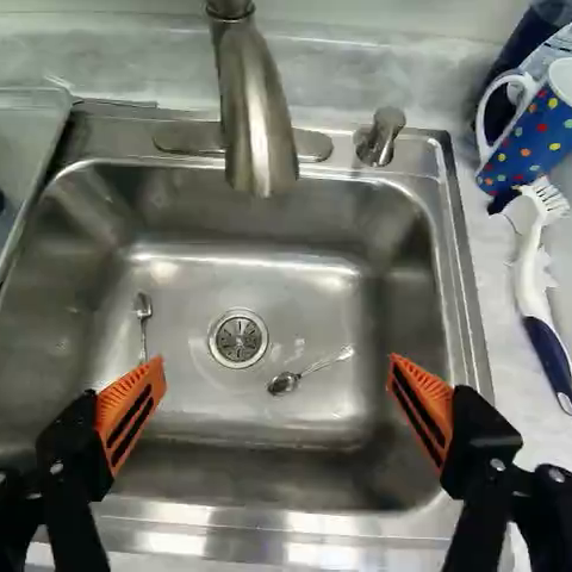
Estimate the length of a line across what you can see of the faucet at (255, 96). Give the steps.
Physical span ≈ 4.1 cm
Opposite edges: (221, 100), (284, 93)
Span in the image = √((284 - 221)² + (100 - 93)²) = 63 px
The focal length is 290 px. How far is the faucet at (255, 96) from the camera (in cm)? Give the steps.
Distance from the camera = focal length · physical span / span in the image = 290 · 4.1 / 63 = 18.9 cm
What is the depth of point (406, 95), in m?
0.415
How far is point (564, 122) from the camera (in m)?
0.281
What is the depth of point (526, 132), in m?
0.316
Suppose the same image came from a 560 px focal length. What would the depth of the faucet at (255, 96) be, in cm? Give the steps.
Distance from the camera = focal length · physical span / span in the image = 560 · 4.1 / 63 = 36.4 cm
